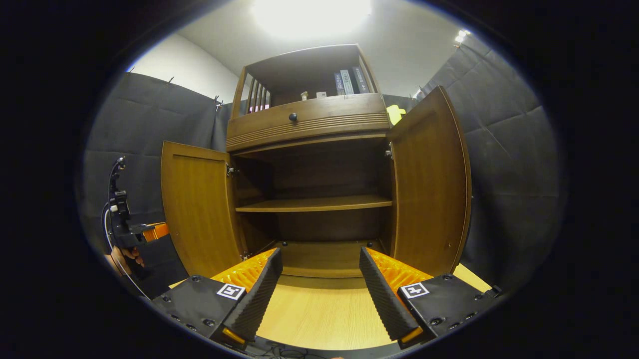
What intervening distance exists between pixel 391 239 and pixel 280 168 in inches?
25.99

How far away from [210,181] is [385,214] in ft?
2.10

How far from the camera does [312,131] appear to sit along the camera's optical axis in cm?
45.2

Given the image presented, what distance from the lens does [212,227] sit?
42.5 centimetres

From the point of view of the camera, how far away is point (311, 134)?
0.45 m

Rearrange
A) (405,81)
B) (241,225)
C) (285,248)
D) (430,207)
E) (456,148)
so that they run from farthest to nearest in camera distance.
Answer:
(405,81)
(285,248)
(241,225)
(430,207)
(456,148)

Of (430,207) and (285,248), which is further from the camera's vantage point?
(285,248)

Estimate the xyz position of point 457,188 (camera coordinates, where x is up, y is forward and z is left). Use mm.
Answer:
(-9, 156, -182)

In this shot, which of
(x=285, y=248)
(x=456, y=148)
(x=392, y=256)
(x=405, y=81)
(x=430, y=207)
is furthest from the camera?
(x=405, y=81)

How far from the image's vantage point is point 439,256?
0.19m

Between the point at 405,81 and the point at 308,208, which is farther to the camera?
the point at 405,81

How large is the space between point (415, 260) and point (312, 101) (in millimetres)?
586

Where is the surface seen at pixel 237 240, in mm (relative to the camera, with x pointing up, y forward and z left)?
(-249, 518, 315)

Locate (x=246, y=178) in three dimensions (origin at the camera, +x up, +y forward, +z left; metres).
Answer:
(0.022, 0.622, 0.308)

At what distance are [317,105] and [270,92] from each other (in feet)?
2.11

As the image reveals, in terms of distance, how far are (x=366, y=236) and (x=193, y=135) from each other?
143.7cm

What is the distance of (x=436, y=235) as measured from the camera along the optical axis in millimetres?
212

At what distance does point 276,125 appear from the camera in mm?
472

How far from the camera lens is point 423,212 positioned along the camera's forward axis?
0.874ft

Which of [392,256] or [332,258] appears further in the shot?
[332,258]

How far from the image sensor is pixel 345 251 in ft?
2.36

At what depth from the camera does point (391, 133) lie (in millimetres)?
400

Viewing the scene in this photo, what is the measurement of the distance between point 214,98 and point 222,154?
1179mm
